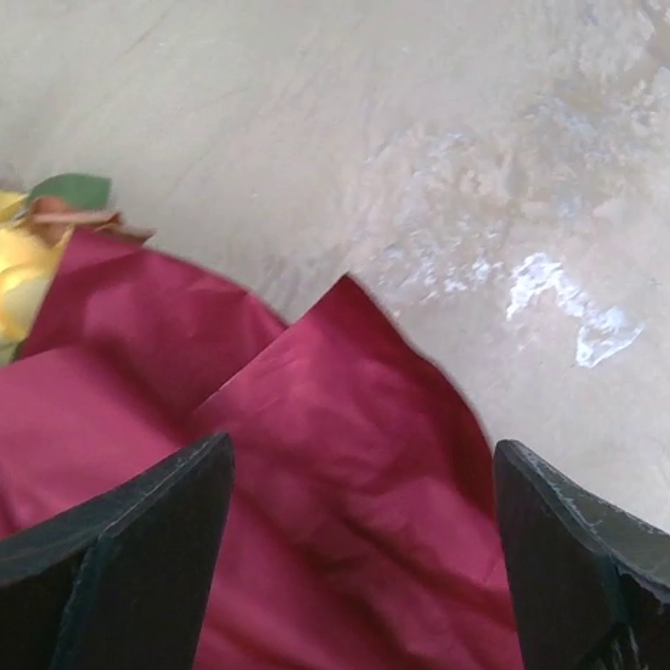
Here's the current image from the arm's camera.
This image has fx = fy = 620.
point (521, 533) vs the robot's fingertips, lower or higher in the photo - lower
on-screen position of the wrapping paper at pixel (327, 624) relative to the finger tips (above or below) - below
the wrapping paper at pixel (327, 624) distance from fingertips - 7 cm
